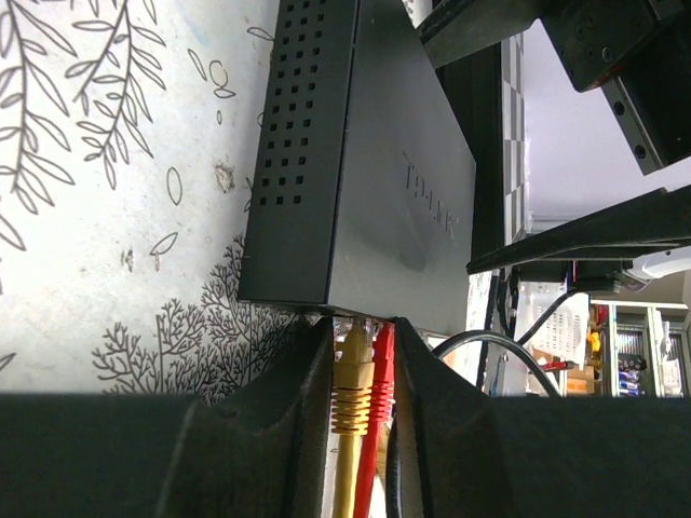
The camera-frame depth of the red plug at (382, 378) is 141mm.
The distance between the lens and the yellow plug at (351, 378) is 137mm.
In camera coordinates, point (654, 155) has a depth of 178mm.
